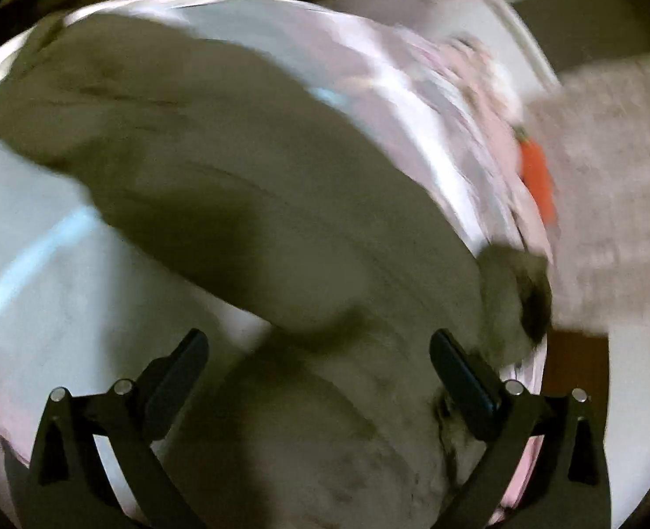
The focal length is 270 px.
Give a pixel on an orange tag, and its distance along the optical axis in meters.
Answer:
(536, 172), 1.005 meters

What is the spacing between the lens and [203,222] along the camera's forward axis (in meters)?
0.140

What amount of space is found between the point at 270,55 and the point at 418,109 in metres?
0.320

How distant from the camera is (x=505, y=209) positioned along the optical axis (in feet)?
2.521

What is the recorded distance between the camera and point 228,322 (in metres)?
0.164

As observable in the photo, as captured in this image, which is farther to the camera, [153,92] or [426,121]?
[426,121]

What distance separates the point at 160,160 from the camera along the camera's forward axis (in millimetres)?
122

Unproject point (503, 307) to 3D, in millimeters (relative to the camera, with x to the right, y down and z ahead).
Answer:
(313, 78, 396)

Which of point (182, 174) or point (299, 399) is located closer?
point (182, 174)

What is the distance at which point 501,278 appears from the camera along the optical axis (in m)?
0.413

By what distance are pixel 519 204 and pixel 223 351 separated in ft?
3.971

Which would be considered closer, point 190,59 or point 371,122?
point 190,59

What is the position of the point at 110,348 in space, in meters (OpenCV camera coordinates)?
(-0.122, 0.050, 0.113)

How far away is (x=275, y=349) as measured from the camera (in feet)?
0.572

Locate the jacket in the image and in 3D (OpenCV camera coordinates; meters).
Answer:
[274,185], at (-0.031, -0.049, 0.163)

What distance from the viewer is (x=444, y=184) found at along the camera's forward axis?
41.6 cm

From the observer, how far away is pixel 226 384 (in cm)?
15.1

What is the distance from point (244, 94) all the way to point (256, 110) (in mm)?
15

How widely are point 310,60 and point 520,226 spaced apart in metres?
1.083
